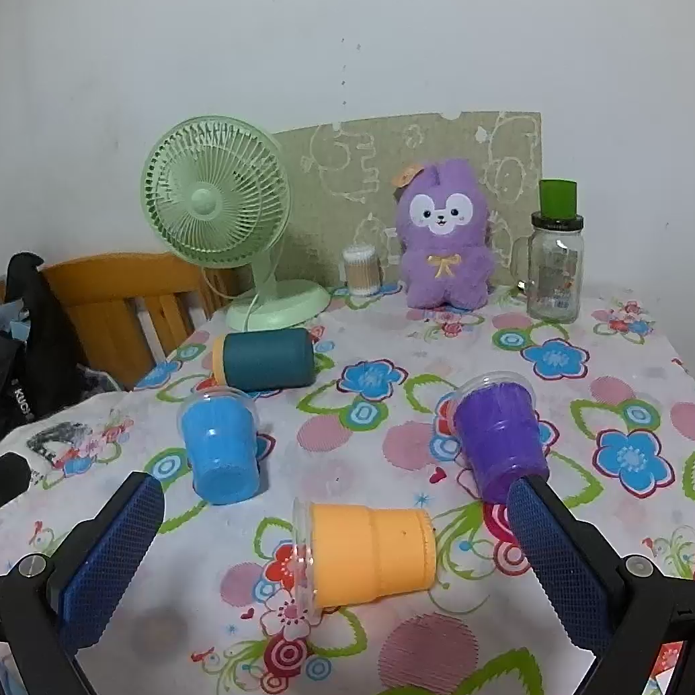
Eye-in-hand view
width of the blue cup at x=216, y=421 in scene	59 mm
estimated depth of the green fan at x=212, y=188	477 mm
the blue cup at x=216, y=421 real-world length	100 mm
farther target (the plush toy at x=447, y=261, the blue cup at x=216, y=421)	the plush toy
